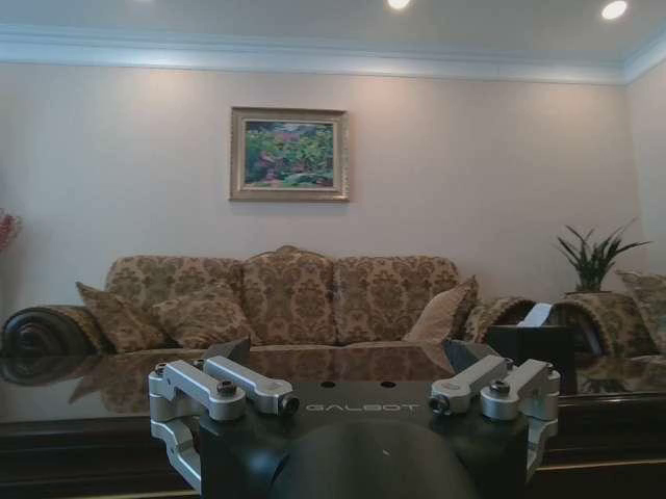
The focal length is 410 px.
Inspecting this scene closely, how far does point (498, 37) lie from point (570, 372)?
273.0cm

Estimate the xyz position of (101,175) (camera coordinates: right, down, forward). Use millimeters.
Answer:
(-1410, -482, 2509)

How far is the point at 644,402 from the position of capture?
0.559 metres

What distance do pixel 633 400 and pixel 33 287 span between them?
2.816 m

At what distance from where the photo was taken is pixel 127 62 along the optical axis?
2.622 m

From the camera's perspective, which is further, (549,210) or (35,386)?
(549,210)

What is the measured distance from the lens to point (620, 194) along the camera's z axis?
2.859 meters

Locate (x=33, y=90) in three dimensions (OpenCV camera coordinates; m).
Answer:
(-1.857, -1.021, 2.538)

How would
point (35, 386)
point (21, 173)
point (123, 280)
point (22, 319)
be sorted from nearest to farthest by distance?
point (35, 386) < point (22, 319) < point (123, 280) < point (21, 173)

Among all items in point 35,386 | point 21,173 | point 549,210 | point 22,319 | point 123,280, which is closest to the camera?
point 35,386

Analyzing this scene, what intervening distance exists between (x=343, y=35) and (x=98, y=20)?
1546mm

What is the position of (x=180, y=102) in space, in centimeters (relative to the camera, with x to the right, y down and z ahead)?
(-96.0, -97.8, 262.9)

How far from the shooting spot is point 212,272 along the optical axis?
2222mm

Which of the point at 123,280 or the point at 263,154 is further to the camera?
the point at 263,154

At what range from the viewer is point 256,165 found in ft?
8.587

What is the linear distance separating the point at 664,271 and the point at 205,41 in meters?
3.383

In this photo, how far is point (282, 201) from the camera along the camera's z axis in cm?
260.7

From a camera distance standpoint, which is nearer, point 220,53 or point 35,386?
point 35,386

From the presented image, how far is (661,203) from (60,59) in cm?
406.2

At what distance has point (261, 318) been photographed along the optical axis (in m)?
2.178

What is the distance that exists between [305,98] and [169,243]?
4.282 ft

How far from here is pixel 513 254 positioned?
270.5 cm

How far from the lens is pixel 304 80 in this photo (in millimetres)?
2743
